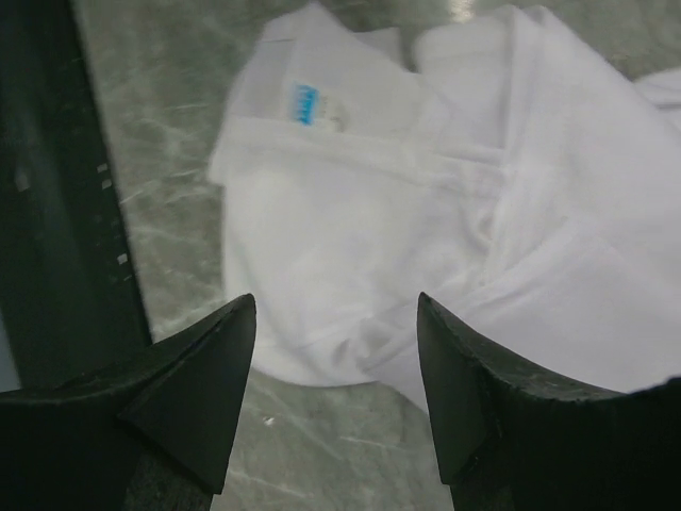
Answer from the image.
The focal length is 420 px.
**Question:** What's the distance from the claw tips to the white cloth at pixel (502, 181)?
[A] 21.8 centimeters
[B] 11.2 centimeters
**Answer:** [B] 11.2 centimeters

